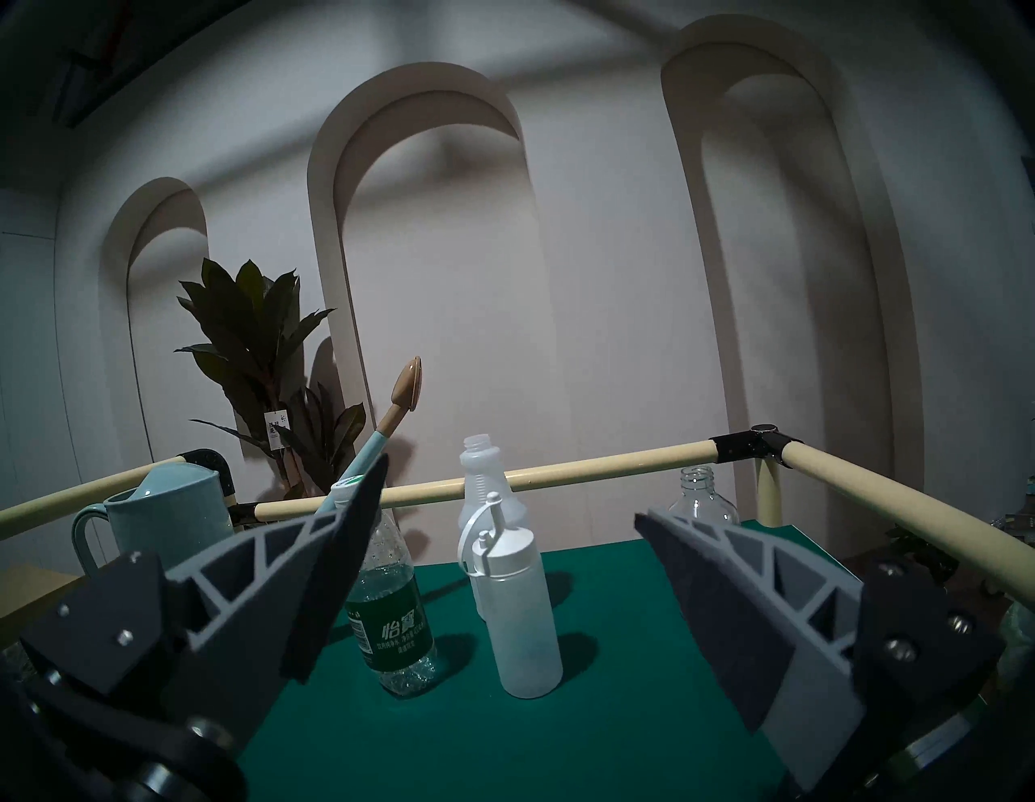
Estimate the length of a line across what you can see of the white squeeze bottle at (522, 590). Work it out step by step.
Actual size ≈ 4.9 cm
Edges: (482, 605), (545, 583)
Size in pixels = sqrt((545 - 482)^2 + (605 - 583)^2) = 67 px
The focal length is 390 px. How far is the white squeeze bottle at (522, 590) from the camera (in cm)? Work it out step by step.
Distance = focal length * actual size / size in pixels = 390 * 4.9 / 67 = 28.5 cm
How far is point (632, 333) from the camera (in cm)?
127.7
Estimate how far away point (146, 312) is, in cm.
166.4
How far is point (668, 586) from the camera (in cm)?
38.9
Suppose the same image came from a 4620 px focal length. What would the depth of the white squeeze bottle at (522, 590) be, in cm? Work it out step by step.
Distance = focal length * actual size / size in pixels = 4620 * 4.9 / 67 = 337.9 cm
